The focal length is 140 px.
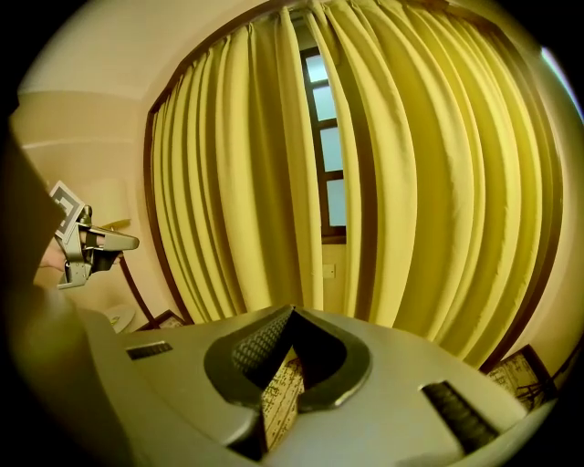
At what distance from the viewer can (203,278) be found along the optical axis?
80.4 centimetres

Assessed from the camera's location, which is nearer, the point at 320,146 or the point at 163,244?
the point at 320,146

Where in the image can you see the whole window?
(330, 147)

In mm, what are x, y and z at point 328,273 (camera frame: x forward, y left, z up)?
(684, -190, -198)

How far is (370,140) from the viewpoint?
0.37m

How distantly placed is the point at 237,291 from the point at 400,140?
0.98 m

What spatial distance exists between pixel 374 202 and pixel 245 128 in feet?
1.96

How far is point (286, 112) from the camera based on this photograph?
1.305 ft

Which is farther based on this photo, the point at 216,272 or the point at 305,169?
the point at 216,272

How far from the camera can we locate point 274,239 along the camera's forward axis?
0.62 m

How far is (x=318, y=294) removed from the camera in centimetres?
46.3

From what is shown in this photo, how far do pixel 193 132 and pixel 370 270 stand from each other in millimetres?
1110

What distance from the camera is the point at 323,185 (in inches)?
24.08

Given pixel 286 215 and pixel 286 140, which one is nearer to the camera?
pixel 286 140

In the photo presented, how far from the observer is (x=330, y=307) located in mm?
729

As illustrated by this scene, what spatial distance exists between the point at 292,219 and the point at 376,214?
0.32 metres

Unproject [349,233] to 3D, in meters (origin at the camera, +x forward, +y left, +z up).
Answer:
(0.466, -0.204, 0.003)

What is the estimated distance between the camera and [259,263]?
2.020 ft
